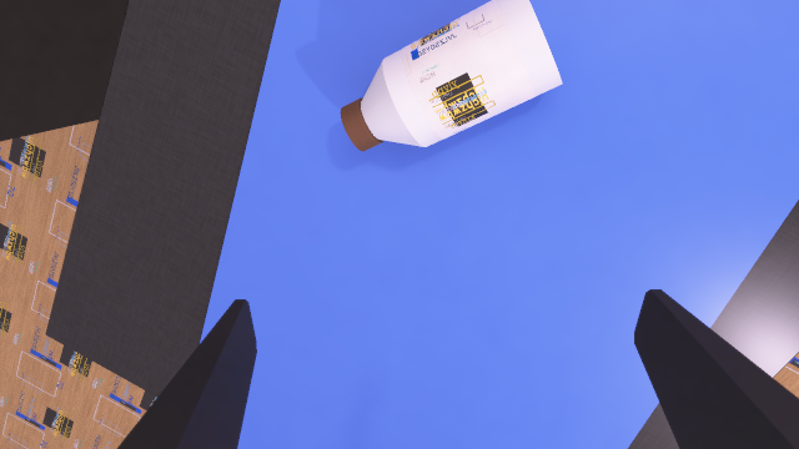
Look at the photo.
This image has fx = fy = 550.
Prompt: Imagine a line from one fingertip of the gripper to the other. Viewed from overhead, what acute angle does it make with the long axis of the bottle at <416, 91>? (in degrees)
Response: about 26 deg

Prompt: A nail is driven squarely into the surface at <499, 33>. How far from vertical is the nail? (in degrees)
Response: about 23 deg

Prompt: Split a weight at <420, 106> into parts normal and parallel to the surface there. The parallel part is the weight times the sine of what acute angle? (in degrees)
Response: about 8 deg

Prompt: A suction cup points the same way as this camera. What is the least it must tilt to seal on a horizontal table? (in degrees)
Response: about 23 deg

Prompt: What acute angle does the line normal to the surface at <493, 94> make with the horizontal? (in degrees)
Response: about 56 deg

